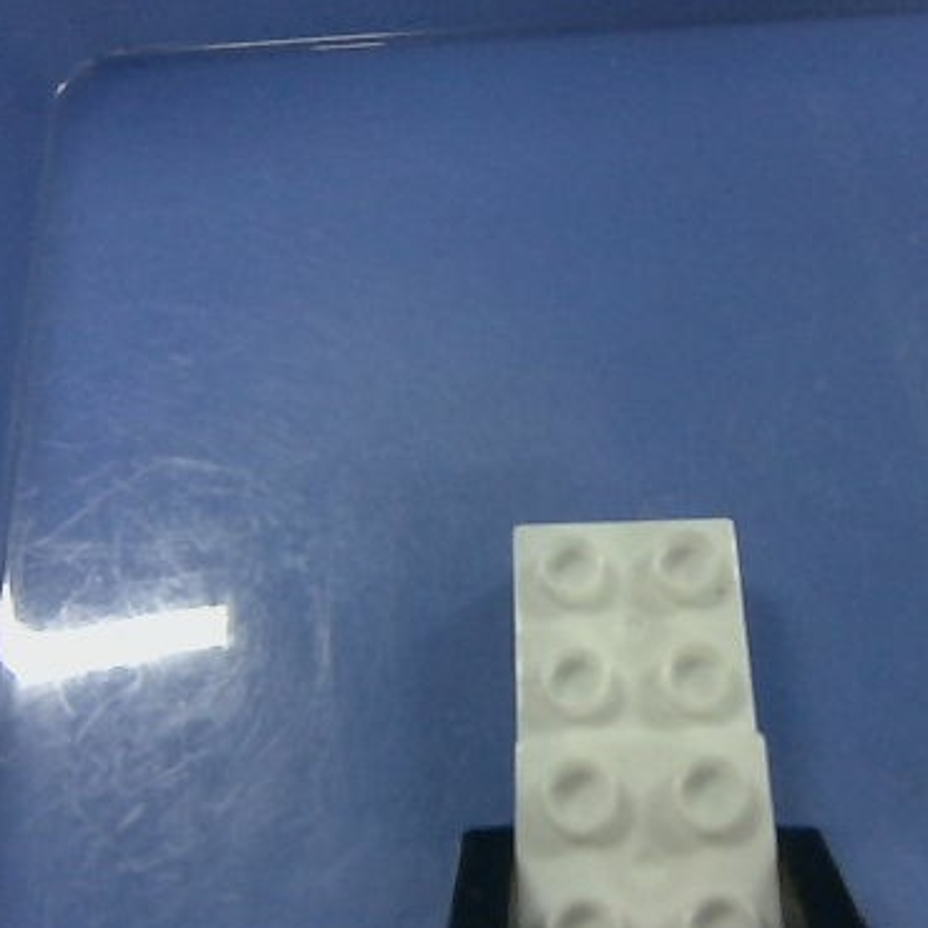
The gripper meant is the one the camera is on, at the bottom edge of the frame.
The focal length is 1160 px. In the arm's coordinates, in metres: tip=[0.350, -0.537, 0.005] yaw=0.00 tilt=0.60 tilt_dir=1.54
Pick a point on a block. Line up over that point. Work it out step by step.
Block: at (647, 889)
Spot straight below the gripper: (644, 909)
Offset right in the picture ≈ -0.002 m
Offset up in the picture ≈ -0.001 m
Picture right, in the arm's axes = (cos(yaw), sin(yaw)) = (cos(0.00), sin(0.00)) = (1.000, 0.000)
Picture up, in the arm's axes = (-sin(yaw), cos(yaw)) = (0.000, 1.000)
Move = offset right · picture right + offset up · picture up = -0.002 · (1.000, 0.000) + (-0.001) · (0.000, 1.000) = (-0.002, -0.001) m
New position = tip + move = (0.350, -0.537) + (-0.002, -0.001) = (0.348, -0.538) m
Length of the move = √((-0.002)² + (-0.001)²) = 0.002 m
Lined up before the move (within 0.02 m)? 0.002 < 0.02, so yes
